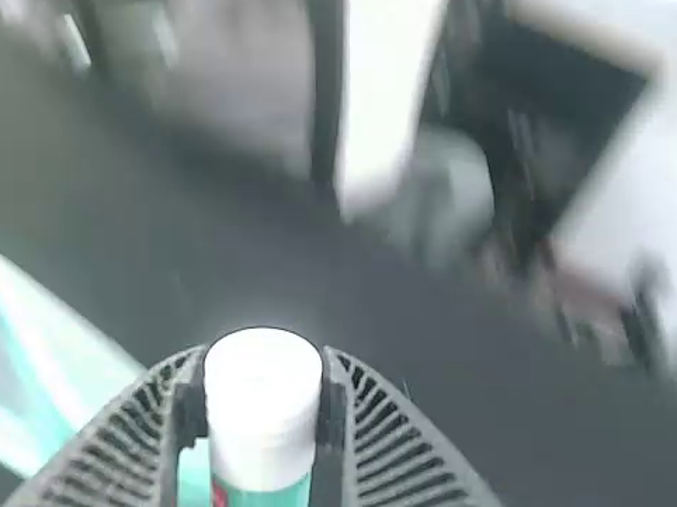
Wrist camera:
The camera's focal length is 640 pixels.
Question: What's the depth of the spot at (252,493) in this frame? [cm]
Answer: 12.3cm

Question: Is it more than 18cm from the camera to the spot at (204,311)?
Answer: yes

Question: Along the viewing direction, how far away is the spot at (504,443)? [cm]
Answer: 42.5cm

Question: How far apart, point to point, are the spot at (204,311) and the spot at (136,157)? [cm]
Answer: 17.2cm

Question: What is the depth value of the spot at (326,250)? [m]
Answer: 0.511m

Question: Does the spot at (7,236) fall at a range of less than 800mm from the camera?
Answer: yes

